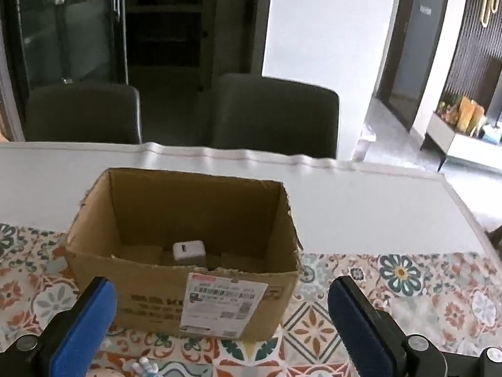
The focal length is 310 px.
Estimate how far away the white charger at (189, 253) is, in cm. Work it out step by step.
Physical size ≈ 4.5 cm
Opposite edges: (173, 253), (205, 253)
Apparent size = 205 - 173 = 32 px
Depth = focal length * physical size / apparent size = 310 * 4.5 / 32 = 43.6 cm
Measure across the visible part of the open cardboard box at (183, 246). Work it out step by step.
Physical size ≈ 20.3 cm
Opposite edges: (176, 334), (189, 173)
Apparent size = sqrt((189 - 176)^2 + (334 - 173)^2) = 162 px
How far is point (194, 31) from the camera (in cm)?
283.0
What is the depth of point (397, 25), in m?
2.752
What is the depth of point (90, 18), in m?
1.311
